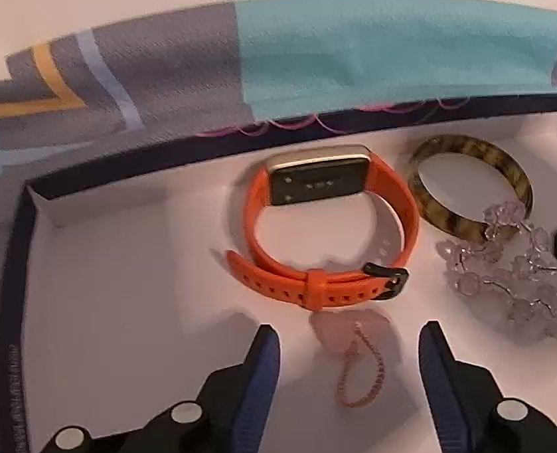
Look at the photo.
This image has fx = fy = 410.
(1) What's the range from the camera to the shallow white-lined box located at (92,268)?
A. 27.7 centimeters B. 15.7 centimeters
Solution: B
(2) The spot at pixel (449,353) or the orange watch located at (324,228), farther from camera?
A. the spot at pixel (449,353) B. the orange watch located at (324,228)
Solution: B
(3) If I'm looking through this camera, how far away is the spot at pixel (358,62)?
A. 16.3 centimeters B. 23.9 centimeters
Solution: B
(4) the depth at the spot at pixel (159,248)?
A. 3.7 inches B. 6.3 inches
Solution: B
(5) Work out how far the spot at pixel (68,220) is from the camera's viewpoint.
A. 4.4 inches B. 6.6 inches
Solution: B
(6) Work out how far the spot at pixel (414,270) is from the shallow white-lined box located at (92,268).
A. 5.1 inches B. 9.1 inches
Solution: A
